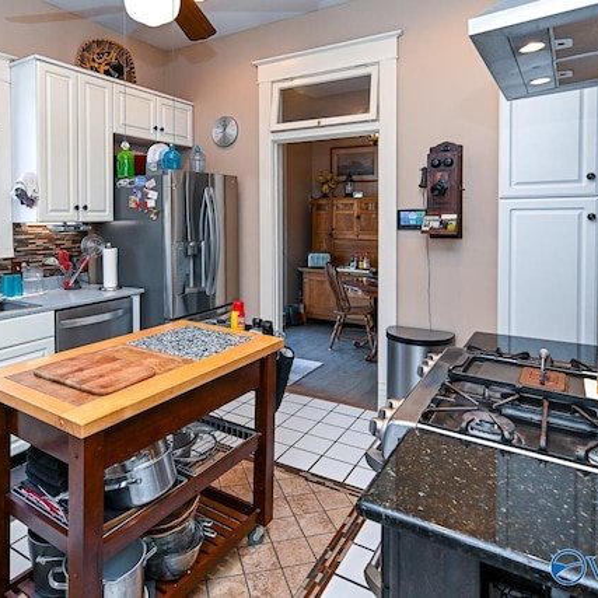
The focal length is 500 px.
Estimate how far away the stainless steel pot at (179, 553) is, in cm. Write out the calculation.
Edges: (202, 522), (148, 578)
Physical span ≈ 27.0 cm
Apparent span = sqrt((202 - 148)^2 + (578 - 522)^2) = 78 px
Depth = focal length * physical span / apparent span = 500 * 27.0 / 78 = 173.1 cm
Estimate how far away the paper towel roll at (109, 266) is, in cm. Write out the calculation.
Edges: (109, 246), (110, 290)
Physical span ≈ 32.6 cm
Apparent span = sqrt((110 - 109)^2 + (290 - 246)^2) = 44 px
Depth = focal length * physical span / apparent span = 500 * 32.6 / 44 = 370.5 cm
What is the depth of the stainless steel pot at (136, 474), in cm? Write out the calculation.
Edges: (105, 500), (175, 462)
Physical span ≈ 25.4 cm
Apparent span = sqrt((175 - 105)^2 + (500 - 462)^2) = 80 px
Depth = focal length * physical span / apparent span = 500 * 25.4 / 80 = 158.8 cm
